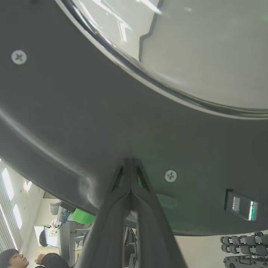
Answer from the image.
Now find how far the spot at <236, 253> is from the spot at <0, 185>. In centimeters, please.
365.3 centimeters.
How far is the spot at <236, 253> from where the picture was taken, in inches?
17.2 inches.
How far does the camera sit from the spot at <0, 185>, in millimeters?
2991 millimeters.
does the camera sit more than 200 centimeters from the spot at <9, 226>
Yes.
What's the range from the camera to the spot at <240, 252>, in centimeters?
42.7 centimeters.
